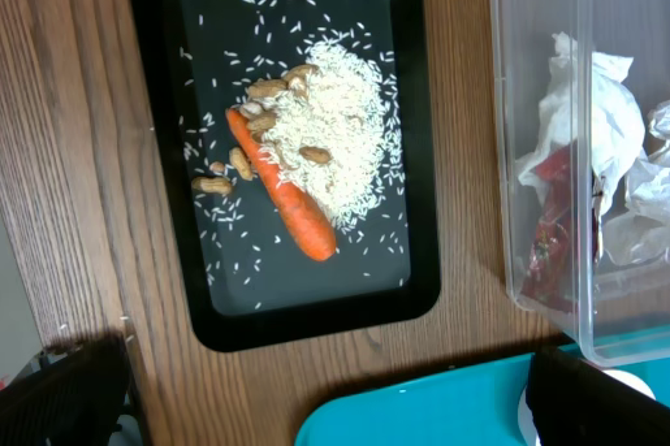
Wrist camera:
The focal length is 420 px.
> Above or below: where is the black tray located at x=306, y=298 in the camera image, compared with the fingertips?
above
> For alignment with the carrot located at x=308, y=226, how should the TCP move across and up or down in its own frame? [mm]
left 15 and down 74
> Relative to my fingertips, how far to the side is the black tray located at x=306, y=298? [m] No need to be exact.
left 0.02
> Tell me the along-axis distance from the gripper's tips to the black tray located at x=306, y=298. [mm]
209
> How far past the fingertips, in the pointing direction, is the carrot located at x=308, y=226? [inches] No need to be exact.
8
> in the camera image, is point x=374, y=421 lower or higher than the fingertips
lower
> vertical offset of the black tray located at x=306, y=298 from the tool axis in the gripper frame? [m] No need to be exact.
down 0.14
